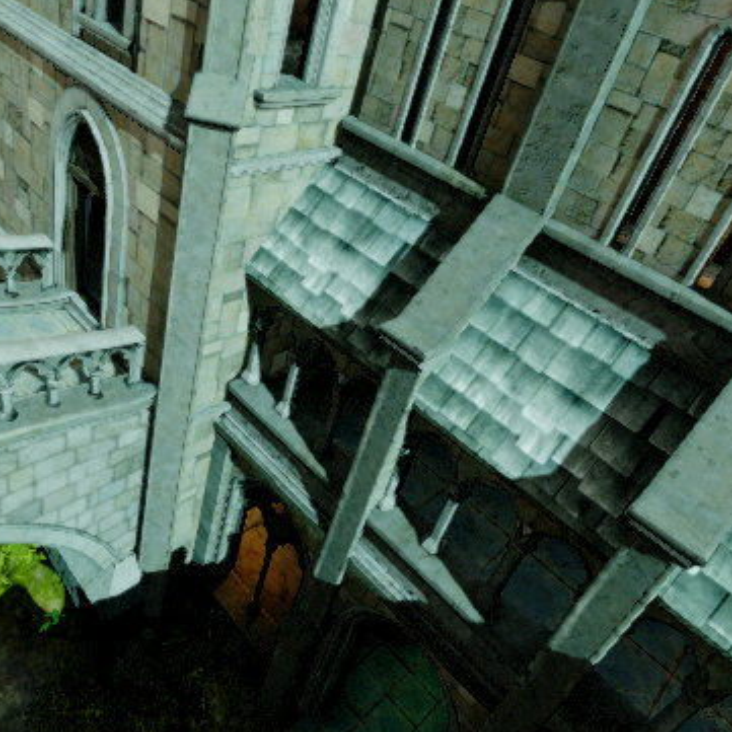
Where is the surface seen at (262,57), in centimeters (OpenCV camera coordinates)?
(-131, -390, 774)

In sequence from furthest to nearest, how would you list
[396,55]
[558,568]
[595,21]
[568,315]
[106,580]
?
[106,580] > [558,568] > [396,55] > [568,315] > [595,21]

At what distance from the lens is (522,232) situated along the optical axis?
7.92 m

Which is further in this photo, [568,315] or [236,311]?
[236,311]

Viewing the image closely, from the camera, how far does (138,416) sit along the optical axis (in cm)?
1055

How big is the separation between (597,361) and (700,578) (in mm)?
2365

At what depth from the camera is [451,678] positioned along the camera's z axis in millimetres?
10084

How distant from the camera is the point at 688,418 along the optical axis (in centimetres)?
745

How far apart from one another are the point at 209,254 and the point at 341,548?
197 inches

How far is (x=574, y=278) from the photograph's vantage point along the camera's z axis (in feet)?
26.7

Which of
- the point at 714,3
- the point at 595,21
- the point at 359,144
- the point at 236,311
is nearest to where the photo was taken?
the point at 714,3

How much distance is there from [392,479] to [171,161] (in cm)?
549

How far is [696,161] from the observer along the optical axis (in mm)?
6924

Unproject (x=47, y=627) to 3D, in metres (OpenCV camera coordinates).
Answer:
(-6.45, 5.21, 12.98)

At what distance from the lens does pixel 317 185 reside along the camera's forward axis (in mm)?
9805

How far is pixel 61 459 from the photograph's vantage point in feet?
32.0

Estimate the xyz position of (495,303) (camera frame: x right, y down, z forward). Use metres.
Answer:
(1.60, -0.84, 8.44)

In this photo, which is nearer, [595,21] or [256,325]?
[595,21]

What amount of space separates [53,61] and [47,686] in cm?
1126

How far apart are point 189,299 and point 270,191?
2001 millimetres

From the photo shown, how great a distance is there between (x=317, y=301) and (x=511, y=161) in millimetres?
3219

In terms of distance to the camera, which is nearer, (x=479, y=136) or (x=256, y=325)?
(x=479, y=136)

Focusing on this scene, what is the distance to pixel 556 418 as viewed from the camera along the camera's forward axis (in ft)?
25.8
